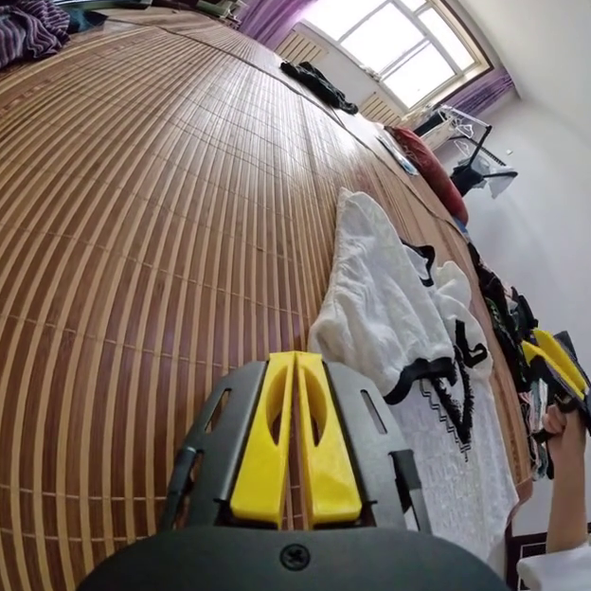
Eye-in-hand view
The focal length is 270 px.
**Question:** 40cm — is the spot at column 168, row 349 closer than that to the camera? Format: JSON
**Answer:** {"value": true}

**Question:** What distance separates the spot at column 368, row 331 from the camera in cm? Format: JSON
**Answer:** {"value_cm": 25.9}

**Question:** When you look at this photo, can you tell me which of the two, the spot at column 430, row 231 or the spot at column 125, row 256, is positioned farther away from the camera that took it? Format: JSON
**Answer:** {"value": "spot at column 430, row 231"}

**Question:** From the camera, how far is the spot at column 96, row 321 in cm? Format: JSON
**Answer:** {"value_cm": 14.3}

